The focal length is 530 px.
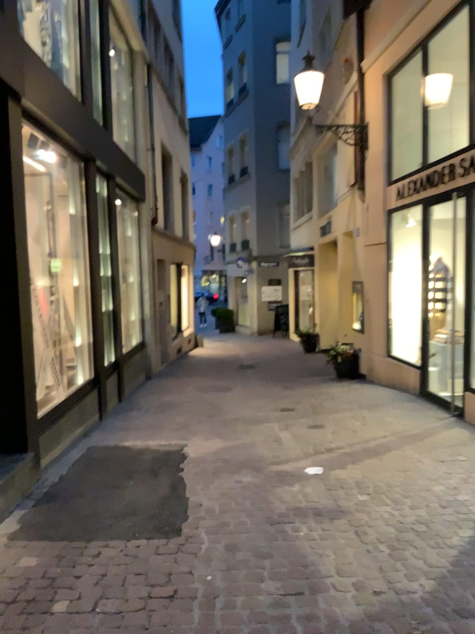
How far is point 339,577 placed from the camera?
8.63ft

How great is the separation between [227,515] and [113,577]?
915 mm

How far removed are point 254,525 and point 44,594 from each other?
1.25 meters

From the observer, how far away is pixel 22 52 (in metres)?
3.65

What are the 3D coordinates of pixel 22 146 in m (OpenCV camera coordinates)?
(-1.55, -1.18, 3.85)

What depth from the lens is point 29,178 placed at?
4.06 m

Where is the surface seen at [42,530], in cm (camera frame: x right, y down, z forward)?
(-117, 132, 319)

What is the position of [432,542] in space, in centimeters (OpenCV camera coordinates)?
(110, 129, 297)

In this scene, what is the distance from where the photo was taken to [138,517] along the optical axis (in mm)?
3377

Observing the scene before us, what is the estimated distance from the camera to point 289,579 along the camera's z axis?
2.61m

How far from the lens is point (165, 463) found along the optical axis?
4.43 metres

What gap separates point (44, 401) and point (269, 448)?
2.01m

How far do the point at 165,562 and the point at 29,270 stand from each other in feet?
7.60

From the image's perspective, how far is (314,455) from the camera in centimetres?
461

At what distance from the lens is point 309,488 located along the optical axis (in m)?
3.85

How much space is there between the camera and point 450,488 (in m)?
3.81
